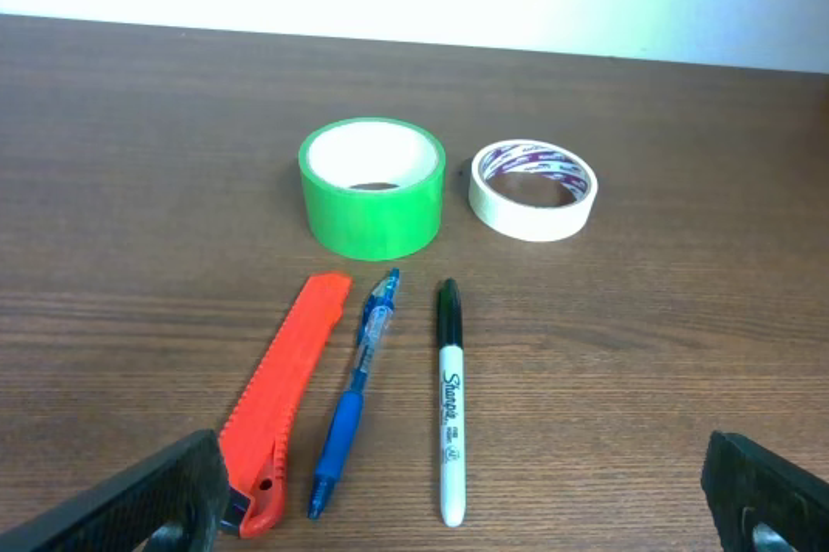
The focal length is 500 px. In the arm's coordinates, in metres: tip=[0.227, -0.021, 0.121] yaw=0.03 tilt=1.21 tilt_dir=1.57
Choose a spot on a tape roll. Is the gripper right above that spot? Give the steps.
Tape roll: pixel (371, 158)
Going straight down, the gripper lands: below the image
Gap right in the image ≈ -0.061 m
Gap up in the image ≈ 0.268 m
Image right, in the arm's axes = (cos(yaw), sin(yaw)) = (cos(0.03), sin(0.03)) = (1.000, 0.030)
Image up, in the arm's axes = (-sin(yaw), cos(yaw)) = (-0.030, 1.000)
Move = gap right × image right + gap up × image up = -0.061 × (1.000, 0.030) + 0.268 × (-0.030, 1.000) = (-0.069, 0.266) m
Target = tip + move = (0.227, -0.021) + (-0.069, 0.266) = (0.158, 0.245) m
Distance to move = √((-0.069)² + 0.266²) = 0.275 m
Lined up (within 0.02 m)? 0.275 ≥ 0.02, so no
